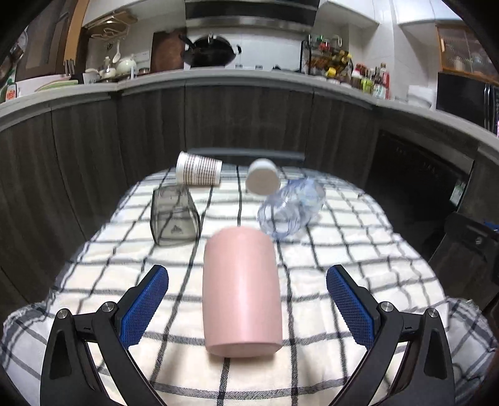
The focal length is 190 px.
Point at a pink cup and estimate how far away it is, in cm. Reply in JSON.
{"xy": [242, 290], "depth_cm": 12.3}
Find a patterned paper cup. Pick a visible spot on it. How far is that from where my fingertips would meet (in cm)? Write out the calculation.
Where the fingertips would meet: pixel (246, 262), depth: about 13.1 cm
Patterned paper cup: pixel (200, 170), depth: about 38.5 cm
Ahead = object depth - fingertip depth = 38.5 - 13.1 = 25.4 cm
Right of the fingertips: about -9.8 cm
Down from the fingertips: about -12.2 cm
Distance = sqrt(ahead^2 + right^2 + down^2) = sqrt(25.4^2 + (-9.8)^2 + (-12.2)^2) = 29.8 cm
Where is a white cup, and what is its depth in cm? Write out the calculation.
Position in the image: (264, 176)
Edge pixels: (247, 173), (280, 181)
Size in the image = sqrt((280 - 247)^2 + (181 - 173)^2) = 34 px
Real size: about 6.5 cm
Depth = focal length * real size / size in the image = 190 * 6.5 / 34 = 36.3 cm
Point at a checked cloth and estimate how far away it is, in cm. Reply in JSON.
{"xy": [359, 237], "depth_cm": 28.9}
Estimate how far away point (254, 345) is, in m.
0.103
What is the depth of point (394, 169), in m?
0.702
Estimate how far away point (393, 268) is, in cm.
22.1
